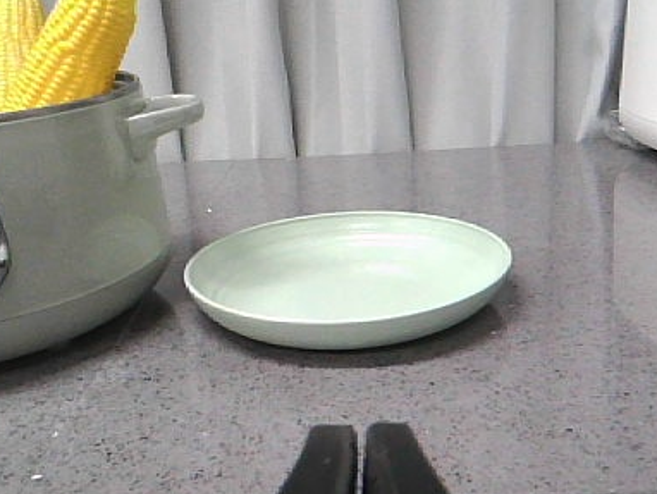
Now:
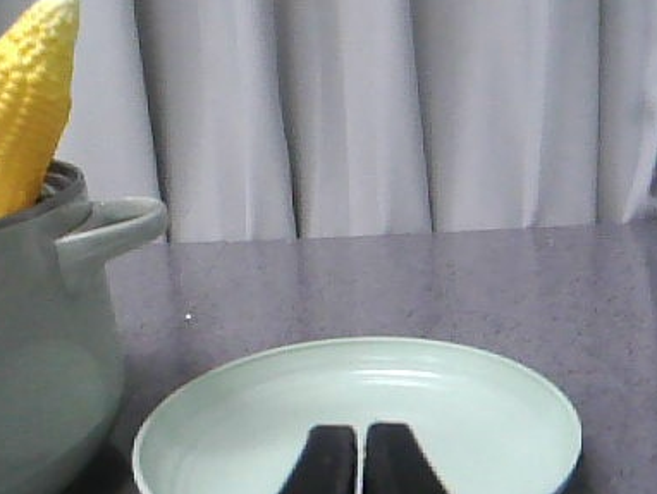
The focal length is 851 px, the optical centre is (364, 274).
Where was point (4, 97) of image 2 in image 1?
[91, 11]
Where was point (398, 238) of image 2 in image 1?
[383, 156]
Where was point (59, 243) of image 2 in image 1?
[128, 120]
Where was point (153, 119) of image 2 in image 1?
[172, 54]
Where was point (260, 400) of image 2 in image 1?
[273, 255]
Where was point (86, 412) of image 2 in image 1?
[149, 247]
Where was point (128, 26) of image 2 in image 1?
out of view
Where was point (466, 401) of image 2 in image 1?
[431, 253]
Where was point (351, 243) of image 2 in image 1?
[343, 161]
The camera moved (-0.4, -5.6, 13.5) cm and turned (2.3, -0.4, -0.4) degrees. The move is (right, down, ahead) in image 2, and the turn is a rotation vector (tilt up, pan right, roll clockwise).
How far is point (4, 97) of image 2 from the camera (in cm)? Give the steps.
Match in image 1: (91, 11)
Lens distortion: small
Corrected for the turn = (91, 11) rotated by (-2.3, 0.4, 0.4) degrees = (102, 47)
Disparity in x = 102 - 4 = 98 px
Pixels from centre = 102 - 364 = -262 px
Depth = (focal length × move right - pixels from centre × move ahead) / disparity = (851 × (-0.4) - (-262) × 13.5) / 98 = (-340.4 - (-3537)) / 98 = 3196.6 / 98 = 32.6 cm
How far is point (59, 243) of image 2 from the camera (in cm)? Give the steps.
Match in image 1: (128, 120)
Lens distortion: small
Corrected for the turn = (128, 120) rotated by (-2.3, 0.4, 0.4) degrees = (137, 154)
Disparity in y = 154 - 243 = -89 px
Pixels from centre = 154 - 274 = -120 px
Depth = (focal length × move down - pixels from centre × move ahead) / disparity = (851 × (-5.6) - (-120) × 13.5) / (-89) = (-4765.6 - (-1620)) / (-89) = -3145.6 / (-89) = 35.3 cm
